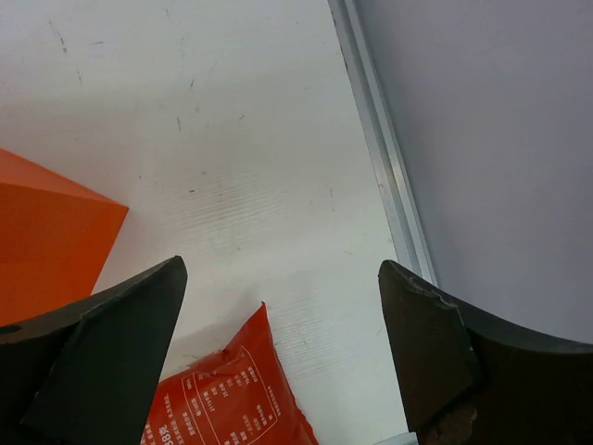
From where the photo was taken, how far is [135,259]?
0.349 m

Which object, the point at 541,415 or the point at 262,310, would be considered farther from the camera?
the point at 262,310

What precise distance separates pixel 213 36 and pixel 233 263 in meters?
0.236

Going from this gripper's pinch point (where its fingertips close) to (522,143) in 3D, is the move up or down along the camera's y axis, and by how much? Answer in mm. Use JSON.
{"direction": "up", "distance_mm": 79}

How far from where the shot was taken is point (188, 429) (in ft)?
0.860

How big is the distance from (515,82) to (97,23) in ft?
1.250

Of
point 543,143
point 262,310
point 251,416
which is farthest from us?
point 262,310

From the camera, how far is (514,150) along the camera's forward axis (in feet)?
0.888

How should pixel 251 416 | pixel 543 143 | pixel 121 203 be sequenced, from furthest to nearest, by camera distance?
pixel 121 203 → pixel 251 416 → pixel 543 143

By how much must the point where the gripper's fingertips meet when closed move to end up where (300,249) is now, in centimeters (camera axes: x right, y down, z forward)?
(1.0, 0.6, 22.5)

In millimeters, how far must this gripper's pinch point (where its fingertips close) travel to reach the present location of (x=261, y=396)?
178

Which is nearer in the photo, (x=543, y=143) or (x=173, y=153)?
(x=543, y=143)

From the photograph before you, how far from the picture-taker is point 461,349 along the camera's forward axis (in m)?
0.077

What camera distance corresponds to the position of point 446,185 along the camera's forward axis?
36.1 centimetres

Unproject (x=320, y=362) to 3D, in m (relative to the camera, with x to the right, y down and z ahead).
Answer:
(0.024, 0.137, 0.371)

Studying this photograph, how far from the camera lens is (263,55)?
1.253 feet

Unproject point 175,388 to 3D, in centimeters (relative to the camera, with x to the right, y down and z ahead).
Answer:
(-9.3, 12.4, 27.7)

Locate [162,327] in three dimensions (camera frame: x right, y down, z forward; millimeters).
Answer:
(-47, 35, 125)

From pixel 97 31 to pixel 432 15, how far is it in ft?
1.048

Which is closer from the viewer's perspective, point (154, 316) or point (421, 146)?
point (154, 316)

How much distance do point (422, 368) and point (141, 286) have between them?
0.280ft

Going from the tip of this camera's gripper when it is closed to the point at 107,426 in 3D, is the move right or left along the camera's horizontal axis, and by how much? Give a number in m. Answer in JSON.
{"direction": "left", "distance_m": 0.041}

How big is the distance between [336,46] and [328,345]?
0.320m

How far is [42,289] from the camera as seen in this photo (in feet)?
0.849

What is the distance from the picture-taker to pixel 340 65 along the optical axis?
395mm

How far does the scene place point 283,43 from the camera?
1.267ft

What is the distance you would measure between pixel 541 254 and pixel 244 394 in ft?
0.827
